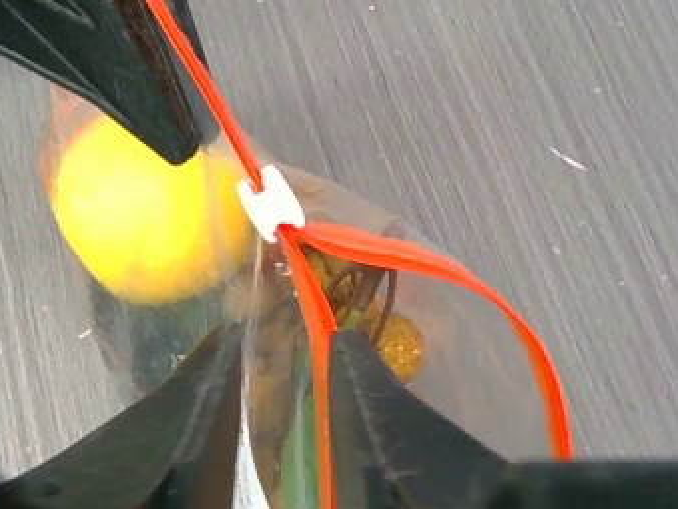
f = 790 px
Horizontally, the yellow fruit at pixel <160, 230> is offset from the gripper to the left.
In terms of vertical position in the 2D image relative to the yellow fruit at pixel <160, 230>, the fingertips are further down.
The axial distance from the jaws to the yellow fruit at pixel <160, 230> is 102 millimeters.
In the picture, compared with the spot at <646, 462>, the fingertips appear higher.
